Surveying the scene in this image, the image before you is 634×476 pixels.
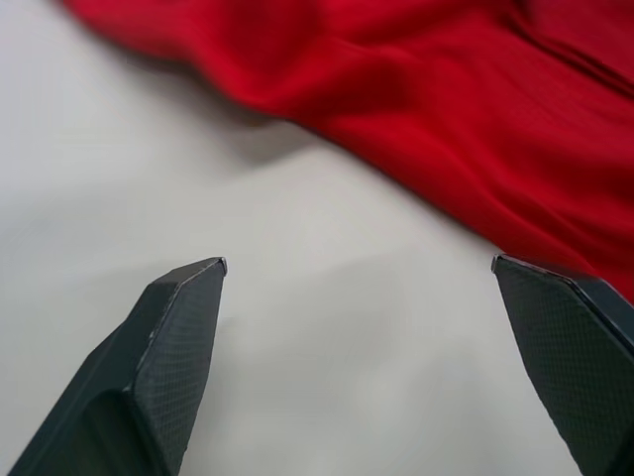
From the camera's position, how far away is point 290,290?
0.119m

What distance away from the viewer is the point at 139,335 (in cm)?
6.2

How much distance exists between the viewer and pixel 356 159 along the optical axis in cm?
15.4

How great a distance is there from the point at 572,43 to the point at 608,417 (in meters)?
0.212

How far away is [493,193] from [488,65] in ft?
0.235

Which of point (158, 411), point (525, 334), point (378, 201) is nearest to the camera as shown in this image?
point (158, 411)

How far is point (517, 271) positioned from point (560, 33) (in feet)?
0.607

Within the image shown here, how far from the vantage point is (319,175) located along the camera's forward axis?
147mm

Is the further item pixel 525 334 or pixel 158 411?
pixel 525 334

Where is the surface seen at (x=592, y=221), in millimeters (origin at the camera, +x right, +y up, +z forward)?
(109, 6, 151)

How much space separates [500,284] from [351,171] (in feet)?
0.241

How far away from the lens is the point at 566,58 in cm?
19.7

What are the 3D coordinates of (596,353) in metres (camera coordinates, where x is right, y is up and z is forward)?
(0.046, -0.019, 0.063)

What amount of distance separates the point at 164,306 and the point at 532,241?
0.416ft

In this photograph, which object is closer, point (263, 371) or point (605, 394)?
point (605, 394)

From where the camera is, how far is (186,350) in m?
0.072

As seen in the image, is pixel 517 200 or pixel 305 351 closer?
pixel 305 351

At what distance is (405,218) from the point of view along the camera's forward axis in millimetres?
145

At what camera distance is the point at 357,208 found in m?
0.144

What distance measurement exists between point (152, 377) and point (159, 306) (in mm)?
12

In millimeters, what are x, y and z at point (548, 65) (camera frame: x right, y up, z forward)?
(116, 85, 192)

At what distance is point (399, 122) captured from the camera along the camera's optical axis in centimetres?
15.8

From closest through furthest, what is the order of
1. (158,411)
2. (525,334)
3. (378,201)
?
(158,411)
(525,334)
(378,201)
